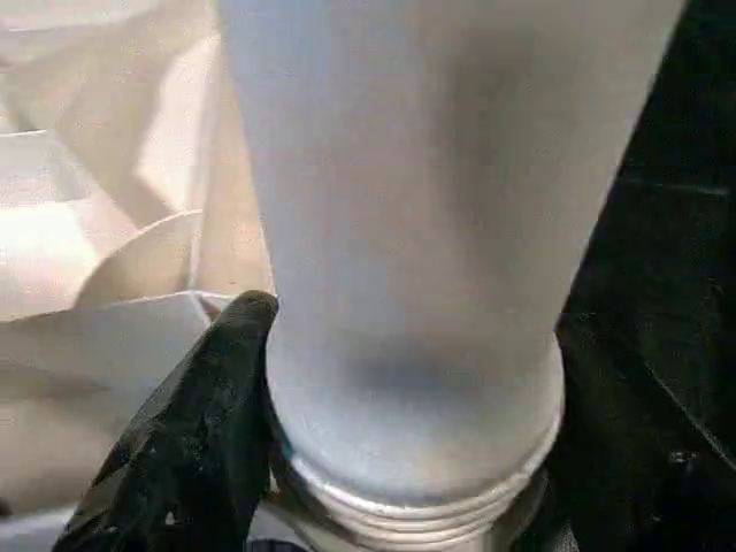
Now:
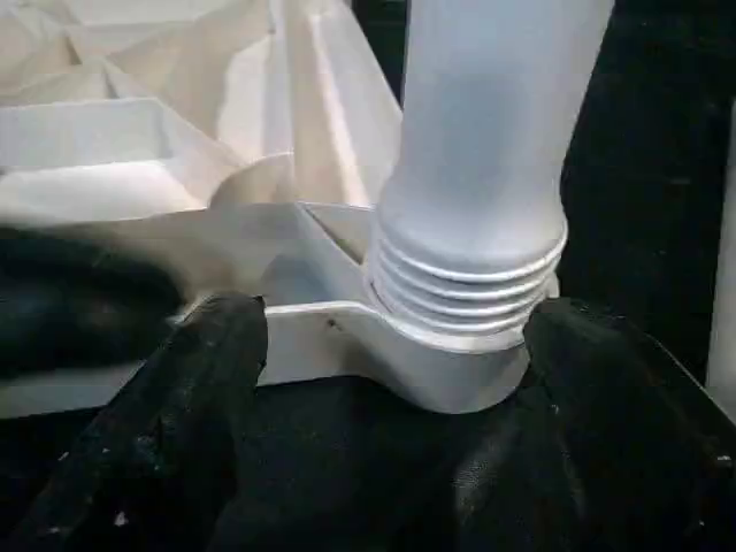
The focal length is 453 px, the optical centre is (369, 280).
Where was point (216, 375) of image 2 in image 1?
on the gripper
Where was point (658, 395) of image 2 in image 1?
on the gripper
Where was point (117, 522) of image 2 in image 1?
on the gripper
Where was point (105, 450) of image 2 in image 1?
on the gripper
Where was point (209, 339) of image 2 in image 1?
on the gripper
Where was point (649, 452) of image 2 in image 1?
on the gripper
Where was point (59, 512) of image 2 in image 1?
on the gripper
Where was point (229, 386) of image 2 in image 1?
on the gripper
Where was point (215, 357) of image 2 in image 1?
on the gripper
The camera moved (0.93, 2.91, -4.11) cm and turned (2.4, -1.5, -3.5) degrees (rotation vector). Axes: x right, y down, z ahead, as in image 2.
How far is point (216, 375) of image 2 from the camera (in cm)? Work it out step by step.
Same point in image 1: it moves with the camera, so can't triangulate
Estimated depth ≈ 6.9 cm
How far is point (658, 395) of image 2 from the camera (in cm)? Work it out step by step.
Same point in image 1: it moves with the camera, so can't triangulate
Estimated depth ≈ 6.2 cm
